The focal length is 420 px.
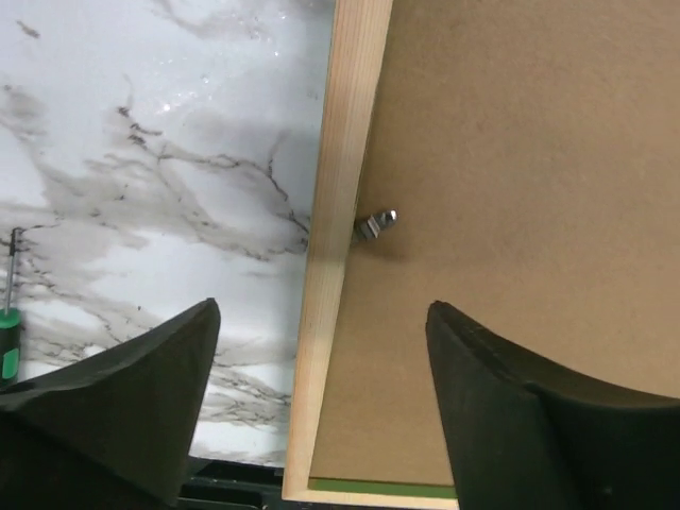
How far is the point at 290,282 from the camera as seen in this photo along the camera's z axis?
0.19 meters

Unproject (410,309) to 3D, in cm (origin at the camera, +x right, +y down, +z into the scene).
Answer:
(3.2, 2.3, 19.6)

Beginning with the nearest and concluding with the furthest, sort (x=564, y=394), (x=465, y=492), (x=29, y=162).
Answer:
(x=564, y=394)
(x=465, y=492)
(x=29, y=162)

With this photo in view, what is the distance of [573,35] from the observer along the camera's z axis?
0.13 meters

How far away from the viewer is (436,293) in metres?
0.19

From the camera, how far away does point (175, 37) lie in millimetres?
131

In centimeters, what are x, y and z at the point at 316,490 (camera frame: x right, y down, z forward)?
(-1.7, 14.6, 26.2)

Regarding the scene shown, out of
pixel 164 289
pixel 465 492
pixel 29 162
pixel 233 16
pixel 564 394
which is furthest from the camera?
pixel 164 289

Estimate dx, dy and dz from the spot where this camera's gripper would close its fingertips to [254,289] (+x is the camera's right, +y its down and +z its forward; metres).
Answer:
(-0.034, -0.005, 0.040)

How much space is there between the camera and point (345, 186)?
15.5cm

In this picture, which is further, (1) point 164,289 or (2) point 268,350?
(2) point 268,350

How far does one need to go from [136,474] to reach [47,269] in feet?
0.44

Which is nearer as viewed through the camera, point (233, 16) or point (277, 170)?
point (233, 16)

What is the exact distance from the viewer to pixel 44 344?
0.21 m

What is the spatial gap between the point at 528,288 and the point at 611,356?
0.07 meters

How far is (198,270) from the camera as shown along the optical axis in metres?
0.18

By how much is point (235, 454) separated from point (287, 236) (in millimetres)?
173

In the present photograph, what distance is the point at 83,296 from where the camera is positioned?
0.19m

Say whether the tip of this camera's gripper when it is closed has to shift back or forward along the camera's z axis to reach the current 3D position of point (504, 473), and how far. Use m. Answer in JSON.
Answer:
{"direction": "back", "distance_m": 0.067}

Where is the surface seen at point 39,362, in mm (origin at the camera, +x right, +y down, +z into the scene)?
(-161, 55, 219)

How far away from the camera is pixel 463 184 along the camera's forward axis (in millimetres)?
159

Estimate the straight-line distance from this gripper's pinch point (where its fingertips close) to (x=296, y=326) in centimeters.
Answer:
5.8

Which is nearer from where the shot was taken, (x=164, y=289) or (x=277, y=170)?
(x=277, y=170)

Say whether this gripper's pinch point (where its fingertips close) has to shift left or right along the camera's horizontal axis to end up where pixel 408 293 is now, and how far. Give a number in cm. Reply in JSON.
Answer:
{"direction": "right", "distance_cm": 3.6}

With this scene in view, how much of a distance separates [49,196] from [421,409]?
0.21 metres

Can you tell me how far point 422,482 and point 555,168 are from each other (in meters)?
0.23

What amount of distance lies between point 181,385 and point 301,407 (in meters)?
0.12
